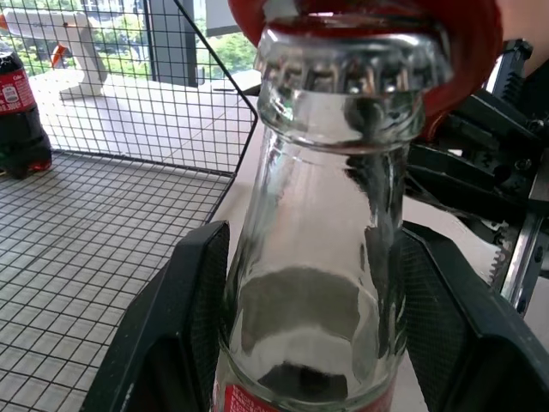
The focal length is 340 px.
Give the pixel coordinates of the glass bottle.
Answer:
(322,257)

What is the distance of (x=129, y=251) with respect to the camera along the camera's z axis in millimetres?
256

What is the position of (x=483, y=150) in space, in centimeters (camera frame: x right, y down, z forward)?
(7.1, -2.0, 11.3)

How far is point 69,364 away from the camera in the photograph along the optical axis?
18.2 cm

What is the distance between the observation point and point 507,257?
116mm

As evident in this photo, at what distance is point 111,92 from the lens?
0.566 metres

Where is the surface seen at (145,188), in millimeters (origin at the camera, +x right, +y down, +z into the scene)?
(-125, -20, 329)

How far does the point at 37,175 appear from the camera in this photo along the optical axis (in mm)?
338

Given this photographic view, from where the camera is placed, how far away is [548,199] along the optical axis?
0.348 ft

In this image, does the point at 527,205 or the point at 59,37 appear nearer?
the point at 527,205

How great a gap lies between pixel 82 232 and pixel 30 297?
6.7 centimetres

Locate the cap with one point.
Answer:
(352, 59)

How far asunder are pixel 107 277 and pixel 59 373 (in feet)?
0.226

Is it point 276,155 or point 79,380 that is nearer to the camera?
point 276,155

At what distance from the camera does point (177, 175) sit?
352 mm

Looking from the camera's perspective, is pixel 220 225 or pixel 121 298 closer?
pixel 220 225

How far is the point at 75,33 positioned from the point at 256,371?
0.566 m

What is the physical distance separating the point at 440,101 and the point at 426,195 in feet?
0.143

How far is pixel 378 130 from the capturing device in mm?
66
